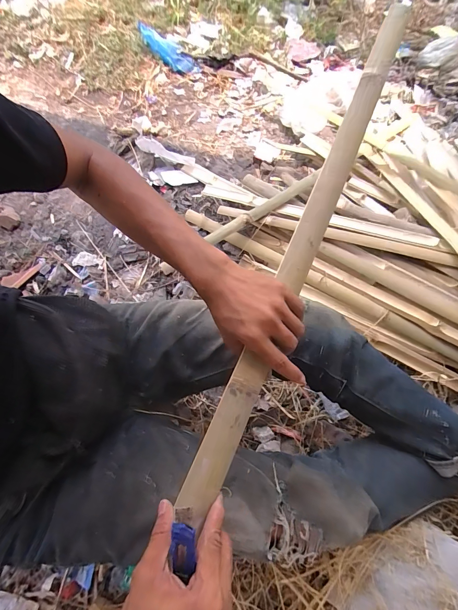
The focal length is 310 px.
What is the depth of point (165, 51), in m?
1.136
